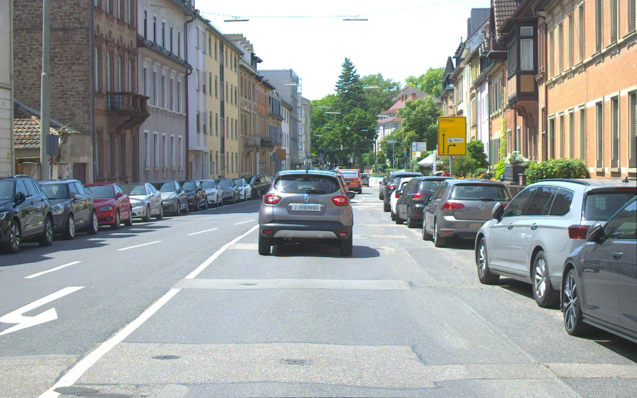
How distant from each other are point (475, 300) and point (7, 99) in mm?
26353

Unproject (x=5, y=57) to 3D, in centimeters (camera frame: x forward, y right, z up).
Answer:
(3637, -993, 436)

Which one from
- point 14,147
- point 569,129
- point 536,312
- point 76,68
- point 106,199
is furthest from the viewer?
point 76,68

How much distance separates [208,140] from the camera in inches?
2828

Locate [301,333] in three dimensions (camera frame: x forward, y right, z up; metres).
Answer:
(10.58, -0.14, -1.28)

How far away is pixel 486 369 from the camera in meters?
8.71

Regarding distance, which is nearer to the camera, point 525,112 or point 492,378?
point 492,378

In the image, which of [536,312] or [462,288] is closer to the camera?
[536,312]

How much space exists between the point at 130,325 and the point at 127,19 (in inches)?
1711

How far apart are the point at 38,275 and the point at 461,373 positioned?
1005 centimetres

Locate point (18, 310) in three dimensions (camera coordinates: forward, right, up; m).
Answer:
(12.76, -3.34, -1.28)

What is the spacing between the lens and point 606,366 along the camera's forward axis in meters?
8.84

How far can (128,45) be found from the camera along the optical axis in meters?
52.9

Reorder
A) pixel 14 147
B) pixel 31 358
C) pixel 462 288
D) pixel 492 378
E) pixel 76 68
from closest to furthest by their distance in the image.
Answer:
pixel 492 378, pixel 31 358, pixel 462 288, pixel 14 147, pixel 76 68

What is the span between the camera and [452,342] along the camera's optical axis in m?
10.1

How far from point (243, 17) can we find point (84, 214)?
107 feet

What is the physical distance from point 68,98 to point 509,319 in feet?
128

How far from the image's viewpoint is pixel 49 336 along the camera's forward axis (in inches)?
409

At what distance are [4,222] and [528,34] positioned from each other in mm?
29573

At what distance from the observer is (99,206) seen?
30.6 metres

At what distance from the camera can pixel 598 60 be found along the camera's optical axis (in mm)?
34413

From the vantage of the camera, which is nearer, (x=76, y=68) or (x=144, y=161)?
(x=76, y=68)

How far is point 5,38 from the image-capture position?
36439 mm
